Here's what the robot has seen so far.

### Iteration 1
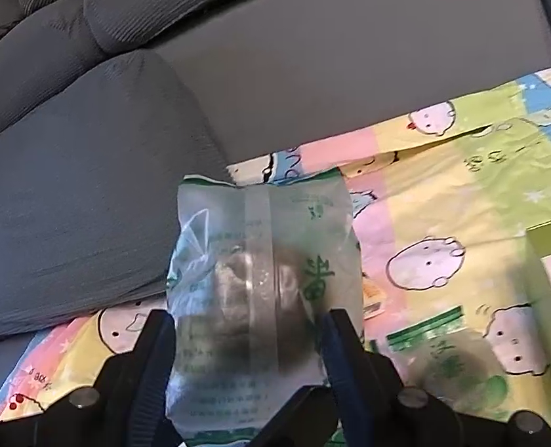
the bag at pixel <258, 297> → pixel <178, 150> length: 43.6 cm

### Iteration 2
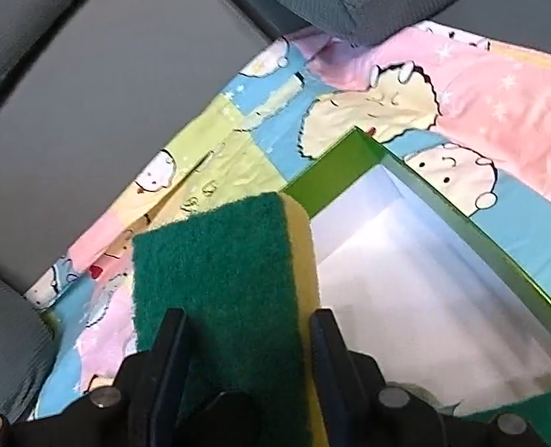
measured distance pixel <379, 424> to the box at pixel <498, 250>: 9.7 cm
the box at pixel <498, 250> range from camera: 13.9 cm
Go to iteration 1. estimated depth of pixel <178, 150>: 51.9 cm
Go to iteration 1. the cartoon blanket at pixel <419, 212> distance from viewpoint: 45.5 cm
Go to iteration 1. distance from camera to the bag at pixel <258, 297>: 11.8 cm
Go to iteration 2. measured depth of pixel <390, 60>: 41.0 cm
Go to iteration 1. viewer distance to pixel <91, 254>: 49.6 cm
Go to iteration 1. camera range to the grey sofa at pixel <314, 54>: 57.6 cm
